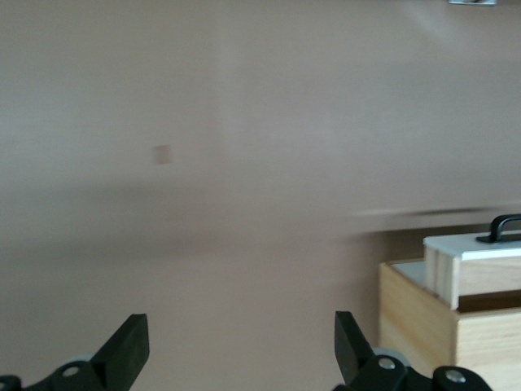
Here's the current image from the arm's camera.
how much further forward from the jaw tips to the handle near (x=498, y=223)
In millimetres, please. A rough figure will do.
278
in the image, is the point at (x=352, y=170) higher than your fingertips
yes
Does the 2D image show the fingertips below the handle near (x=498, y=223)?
yes
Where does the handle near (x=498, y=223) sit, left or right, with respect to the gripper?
right
